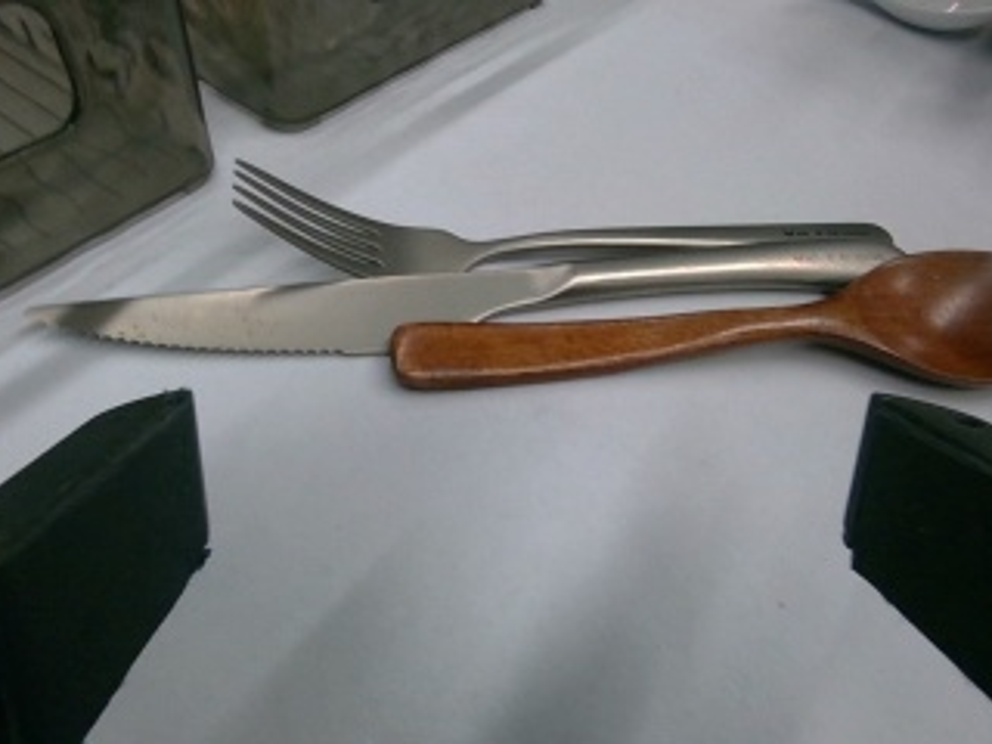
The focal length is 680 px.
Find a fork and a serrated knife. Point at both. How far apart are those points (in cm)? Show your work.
Fork: at (367, 246), depth: about 17.8 cm
Serrated knife: at (302, 317), depth: about 16.2 cm
Difference in the image plane: about 2.4 cm
Depth difference = 17.8 - 16.2 = 1.6 cm
Distance = sqrt(difference in the image plane^2 + depth difference^2) = sqrt(2.4^2 + 1.6^2) = 2.9 cm
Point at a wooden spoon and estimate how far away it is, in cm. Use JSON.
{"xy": [968, 317], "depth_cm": 17.0}
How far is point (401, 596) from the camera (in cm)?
12.8
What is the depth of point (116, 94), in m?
0.155
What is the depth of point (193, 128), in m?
0.178
